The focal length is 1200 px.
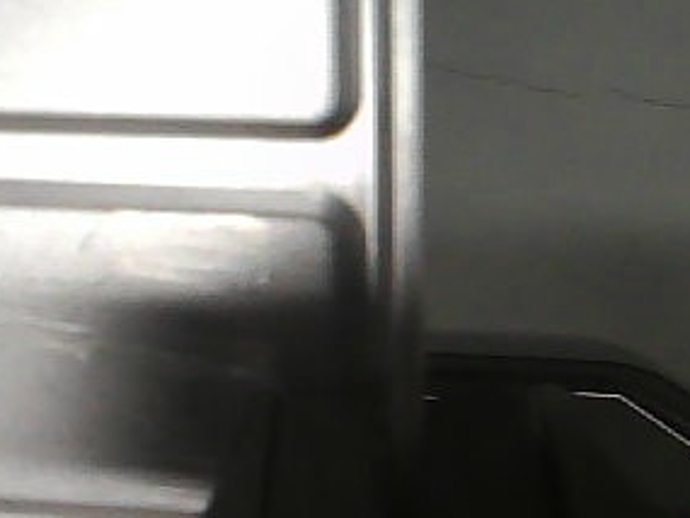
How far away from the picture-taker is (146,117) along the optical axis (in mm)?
117

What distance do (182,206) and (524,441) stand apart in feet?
0.13

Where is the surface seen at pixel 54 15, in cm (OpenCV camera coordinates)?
(-2.8, -2.3, 11.5)

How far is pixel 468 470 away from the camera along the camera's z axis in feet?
0.33

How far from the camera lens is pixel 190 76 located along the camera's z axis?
0.378 feet

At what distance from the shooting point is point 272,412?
0.10m

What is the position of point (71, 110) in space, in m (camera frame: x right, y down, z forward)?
(-0.027, -0.015, 0.118)

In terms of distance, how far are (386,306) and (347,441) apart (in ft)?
0.07

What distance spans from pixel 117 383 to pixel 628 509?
5.8 cm

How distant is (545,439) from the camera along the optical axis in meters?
0.10

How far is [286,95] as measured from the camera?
117mm

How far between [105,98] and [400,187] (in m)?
0.03

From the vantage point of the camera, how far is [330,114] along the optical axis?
4.66 inches

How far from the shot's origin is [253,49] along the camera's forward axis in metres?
0.12

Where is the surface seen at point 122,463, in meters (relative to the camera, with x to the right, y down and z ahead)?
(-0.023, 0.021, 0.131)

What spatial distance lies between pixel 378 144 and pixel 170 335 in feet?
0.10

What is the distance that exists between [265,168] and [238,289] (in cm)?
1.3

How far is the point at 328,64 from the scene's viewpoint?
11.8cm
